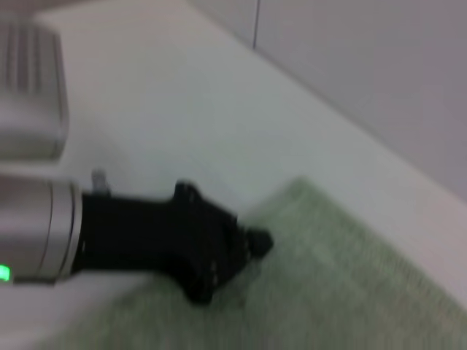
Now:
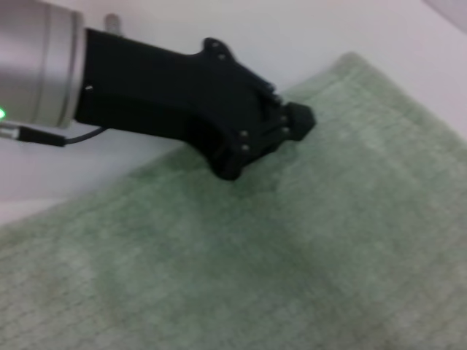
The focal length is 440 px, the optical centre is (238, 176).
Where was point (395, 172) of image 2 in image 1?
[345, 283]
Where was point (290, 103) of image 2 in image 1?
[250, 229]
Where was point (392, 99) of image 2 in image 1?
[337, 217]
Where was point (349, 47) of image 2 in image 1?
[298, 171]
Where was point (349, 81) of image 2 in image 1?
[300, 202]
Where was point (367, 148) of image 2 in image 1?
[320, 262]
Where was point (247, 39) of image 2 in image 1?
[212, 167]
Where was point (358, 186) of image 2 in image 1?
[315, 298]
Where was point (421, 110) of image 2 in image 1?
[361, 225]
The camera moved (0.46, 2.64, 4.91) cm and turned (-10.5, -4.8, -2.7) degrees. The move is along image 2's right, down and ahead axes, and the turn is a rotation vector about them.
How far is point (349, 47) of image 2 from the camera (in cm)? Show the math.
Same point in image 1: (298, 171)
Lens distortion: small
Without the rotation = (298, 171) rotated by (10.5, 4.8, 2.7) degrees = (340, 92)
Parallax in y = 92 − 47 = 45 px
Pixels from centre = 92 − 176 = -84 px
Depth = (focal length × move down − pixels from centre × move ahead) / parallax = (440 × 2.64 − (-84) × 4.91) / 45 = (1161.6 − (-412.44)) / 45 = 1574.04 / 45 = 35.0 cm
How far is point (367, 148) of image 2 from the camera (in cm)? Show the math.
Same point in image 1: (320, 262)
Lens distortion: small
Without the rotation = (320, 262) rotated by (10.5, 4.8, 2.7) degrees = (355, 186)
Parallax in y = 186 − 148 = 38 px
Pixels from centre = 186 − 176 = 10 px
Depth = (focal length × move down − pixels from centre × move ahead) / parallax = (440 × 2.64 − 10 × 4.91) / 38 = (1161.6 − 49.1) / 38 = 1112.5 / 38 = 29.3 cm
